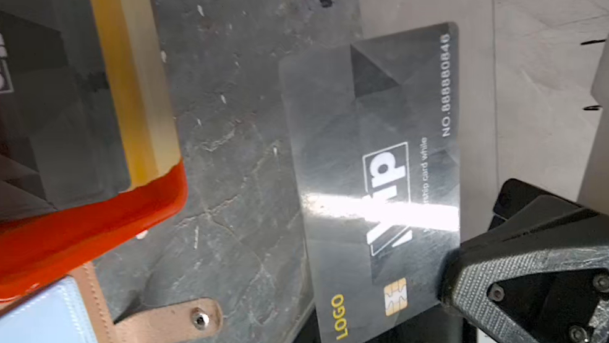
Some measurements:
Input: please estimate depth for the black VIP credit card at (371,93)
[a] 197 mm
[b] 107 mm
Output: [b]
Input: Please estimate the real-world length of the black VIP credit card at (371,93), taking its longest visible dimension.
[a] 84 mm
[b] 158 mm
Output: [a]
